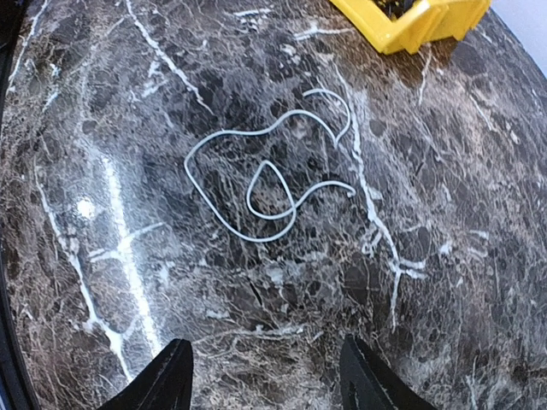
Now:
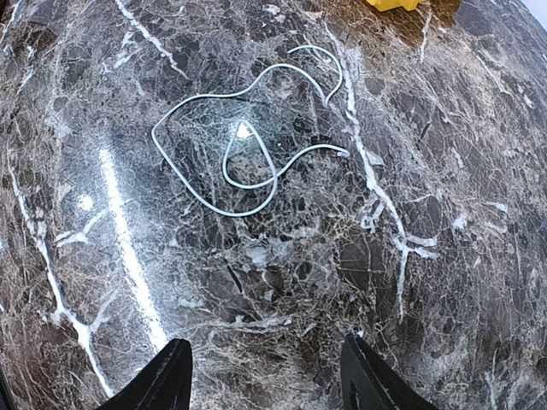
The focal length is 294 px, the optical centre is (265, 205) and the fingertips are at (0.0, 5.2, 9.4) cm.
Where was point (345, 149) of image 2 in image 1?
[350, 185]
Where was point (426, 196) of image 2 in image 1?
[418, 226]
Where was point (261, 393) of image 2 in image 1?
[276, 391]
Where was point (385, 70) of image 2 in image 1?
[387, 112]
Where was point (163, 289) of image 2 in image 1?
[193, 302]
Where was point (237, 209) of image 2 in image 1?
[258, 235]
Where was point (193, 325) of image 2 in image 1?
[219, 333]
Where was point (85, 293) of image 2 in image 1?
[119, 305]
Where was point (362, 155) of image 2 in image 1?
[365, 191]
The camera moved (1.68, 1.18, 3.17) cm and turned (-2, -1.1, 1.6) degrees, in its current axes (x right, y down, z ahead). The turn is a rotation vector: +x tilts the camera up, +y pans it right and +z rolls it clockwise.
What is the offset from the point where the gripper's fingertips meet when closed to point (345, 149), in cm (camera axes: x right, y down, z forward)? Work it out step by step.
In image 1: (350, 185)
Lens distortion: too large to triangulate
Depth by eye ≈ 18.2 cm
Right of the camera ≈ 5.1 cm
Down from the camera ≈ -3.6 cm
From the fingertips = (right, down, depth) − fingertips = (5.1, -3.6, 18.2) − (0.0, 5.2, 9.4) = (5.1, -8.8, 8.8) cm
Is that point where the fingertips would close? no
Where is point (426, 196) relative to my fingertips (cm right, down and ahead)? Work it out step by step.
In image 1: (418, 226)
Lens distortion: too large to triangulate
Depth by eye ≈ 17.3 cm
Right of the camera ≈ 10.6 cm
Down from the camera ≈ -0.6 cm
From the fingertips = (right, down, depth) − fingertips = (10.6, -0.6, 17.3) − (0.0, 5.2, 9.4) = (10.6, -5.8, 7.9) cm
Is that point where the fingertips would close? no
